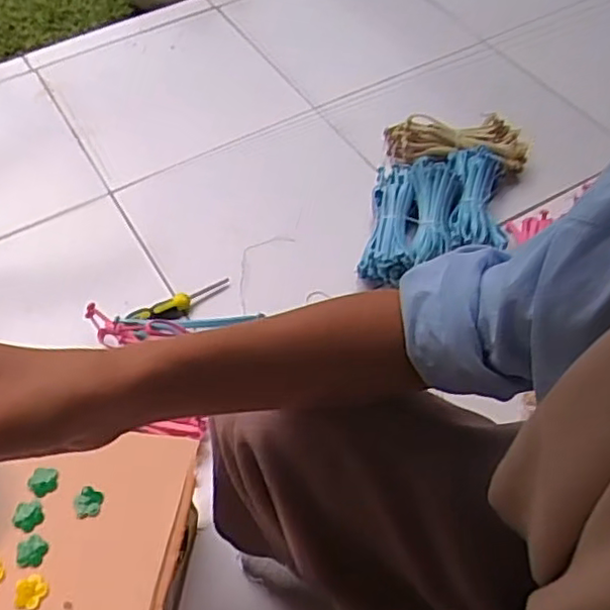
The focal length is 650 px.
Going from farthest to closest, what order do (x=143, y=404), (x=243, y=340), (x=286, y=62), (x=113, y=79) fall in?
(x=286, y=62) → (x=113, y=79) → (x=243, y=340) → (x=143, y=404)

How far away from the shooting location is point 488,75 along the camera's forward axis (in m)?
1.19

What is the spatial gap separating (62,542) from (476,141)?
797 millimetres

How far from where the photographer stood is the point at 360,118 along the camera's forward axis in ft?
3.79

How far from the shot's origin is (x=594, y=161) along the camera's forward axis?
3.377ft

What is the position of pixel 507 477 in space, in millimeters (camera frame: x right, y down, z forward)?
(103, 88, 331)

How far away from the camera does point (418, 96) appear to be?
1.17 metres

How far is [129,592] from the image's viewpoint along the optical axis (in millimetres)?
478

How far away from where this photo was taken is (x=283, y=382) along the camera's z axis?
345 mm

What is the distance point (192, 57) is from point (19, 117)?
35.2cm

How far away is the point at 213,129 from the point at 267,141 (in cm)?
43.8

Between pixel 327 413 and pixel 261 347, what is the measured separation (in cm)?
8.7

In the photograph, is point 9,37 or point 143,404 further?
point 9,37

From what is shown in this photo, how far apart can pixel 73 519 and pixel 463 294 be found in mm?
352

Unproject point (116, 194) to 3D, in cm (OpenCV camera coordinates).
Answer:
(-30.5, -17.9, 105.2)

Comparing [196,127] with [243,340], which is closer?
[243,340]

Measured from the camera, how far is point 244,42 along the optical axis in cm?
135.6

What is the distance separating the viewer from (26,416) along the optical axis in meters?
0.25

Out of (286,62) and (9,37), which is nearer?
(286,62)

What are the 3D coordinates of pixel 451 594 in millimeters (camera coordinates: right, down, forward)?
(103, 202, 454)

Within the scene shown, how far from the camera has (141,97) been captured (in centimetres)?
133.8

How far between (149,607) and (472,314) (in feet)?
1.04

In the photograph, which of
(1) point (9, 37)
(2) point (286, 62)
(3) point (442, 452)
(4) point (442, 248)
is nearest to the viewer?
(3) point (442, 452)
